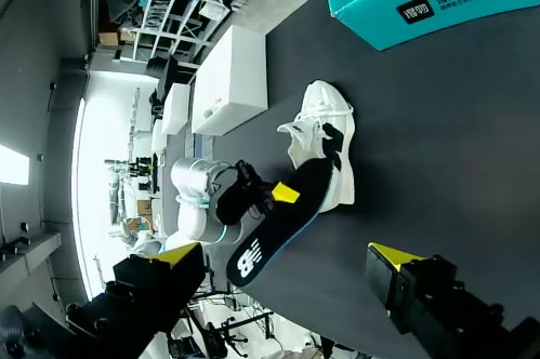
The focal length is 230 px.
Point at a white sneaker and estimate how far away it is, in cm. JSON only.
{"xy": [320, 130], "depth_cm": 43.7}
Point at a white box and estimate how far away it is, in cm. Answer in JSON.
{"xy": [229, 95], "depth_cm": 62.1}
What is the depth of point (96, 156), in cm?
339.4
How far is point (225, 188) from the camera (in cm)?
40.4
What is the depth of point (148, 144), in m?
3.711
